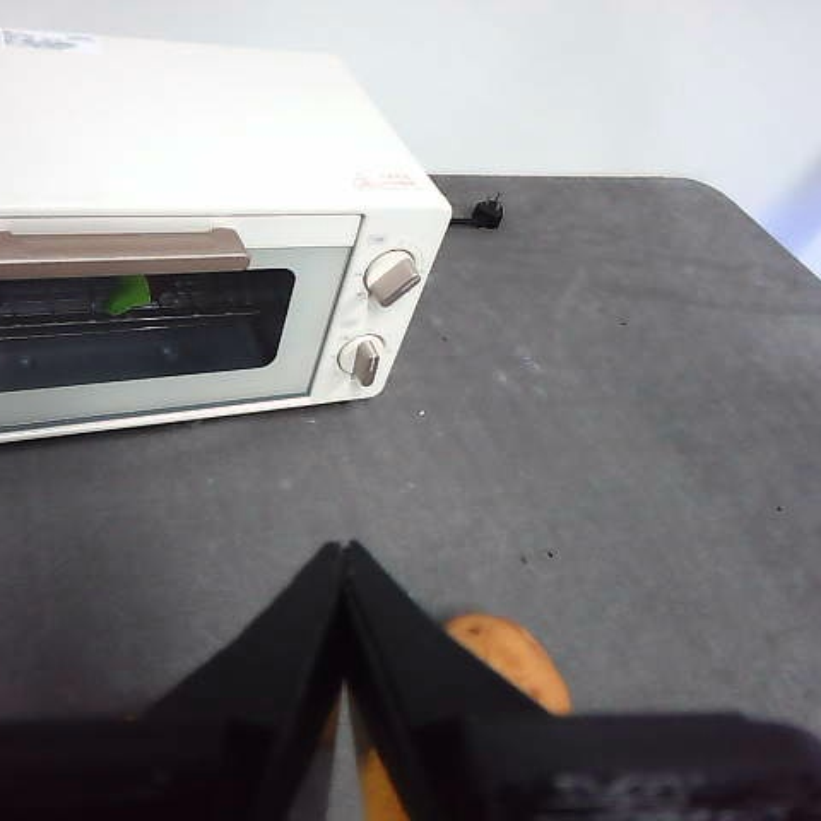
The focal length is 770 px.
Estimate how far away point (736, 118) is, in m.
1.091
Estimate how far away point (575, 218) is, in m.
0.972
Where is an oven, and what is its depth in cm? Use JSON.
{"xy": [108, 240], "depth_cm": 40.9}
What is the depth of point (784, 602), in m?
0.614
